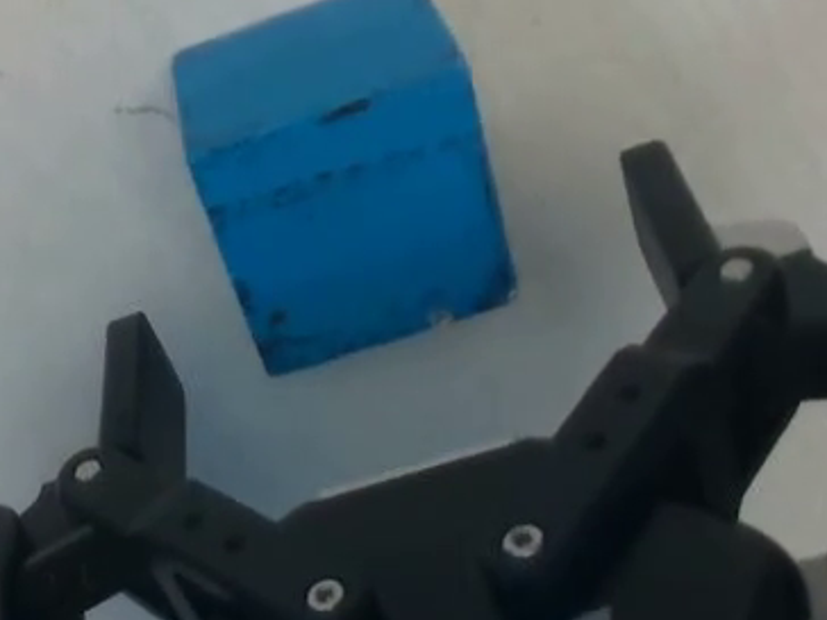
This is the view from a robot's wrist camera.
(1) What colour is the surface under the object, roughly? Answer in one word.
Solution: White
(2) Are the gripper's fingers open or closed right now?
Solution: The gripper is open.
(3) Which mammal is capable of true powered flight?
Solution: The bat
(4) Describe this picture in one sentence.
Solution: A black two-fingered gripper is reaching toward a worn blue block on a pale surface.
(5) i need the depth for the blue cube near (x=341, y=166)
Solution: 0.237 metres
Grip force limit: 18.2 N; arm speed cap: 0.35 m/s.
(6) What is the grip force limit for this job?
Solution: The grip force limit is 18.2 N.
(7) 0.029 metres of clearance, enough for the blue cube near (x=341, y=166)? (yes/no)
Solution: No
